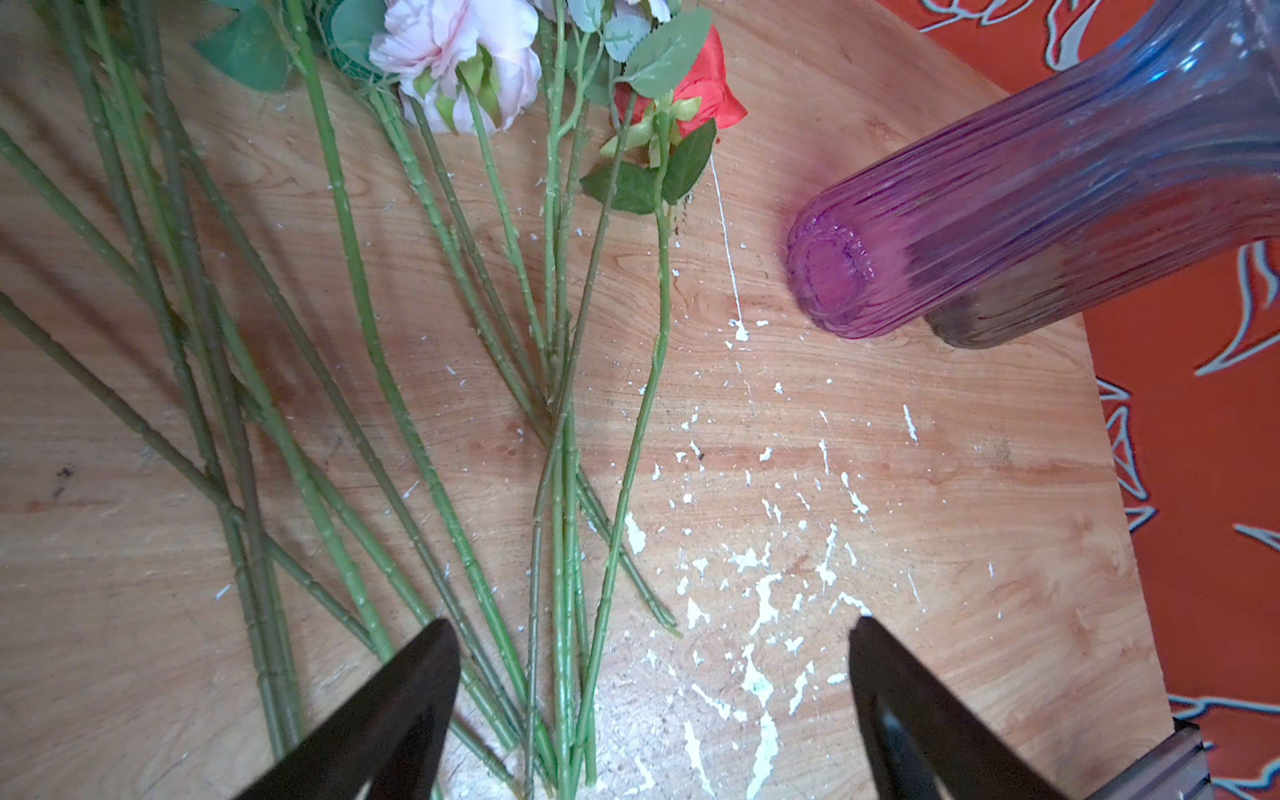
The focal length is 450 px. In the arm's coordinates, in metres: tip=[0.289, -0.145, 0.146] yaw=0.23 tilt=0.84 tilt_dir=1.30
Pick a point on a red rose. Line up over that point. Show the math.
Red rose: pixel (704, 85)
Going straight down, the gripper lands at: (513, 566)
Offset right in the picture ≈ 0.079 m
Offset up in the picture ≈ 0.246 m
Picture right, in the arm's axes = (cos(yaw), sin(yaw)) = (cos(0.23), sin(0.23)) = (0.974, 0.228)
Picture up, in the arm's axes = (-sin(yaw), cos(yaw)) = (-0.228, 0.974)
Move = offset right × picture right + offset up × picture up = 0.079 × (0.974, 0.228) + 0.246 × (-0.228, 0.974) = (0.021, 0.258) m
Target = tip + move = (0.289, -0.145) + (0.021, 0.258) = (0.310, 0.113) m
Length of the move = √(0.021² + 0.258²) = 0.259 m
Lined up to begin with (within 0.02 m)? 0.259 ≥ 0.02, so no
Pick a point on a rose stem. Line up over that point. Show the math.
Rose stem: pixel (660, 121)
Going straight down, the gripper lands at: (513, 566)
Offset right in the picture ≈ 0.058 m
Offset up in the picture ≈ 0.227 m
Picture right, in the arm's axes = (cos(yaw), sin(yaw)) = (cos(0.23), sin(0.23)) = (0.974, 0.228)
Picture up, in the arm's axes = (-sin(yaw), cos(yaw)) = (-0.228, 0.974)
Move = offset right × picture right + offset up × picture up = 0.058 × (0.974, 0.228) + 0.227 × (-0.228, 0.974) = (0.005, 0.234) m
Target = tip + move = (0.289, -0.145) + (0.005, 0.234) = (0.294, 0.089) m
Length of the move = √(0.005² + 0.234²) = 0.234 m
Lined up to begin with (within 0.02 m)? 0.234 ≥ 0.02, so no
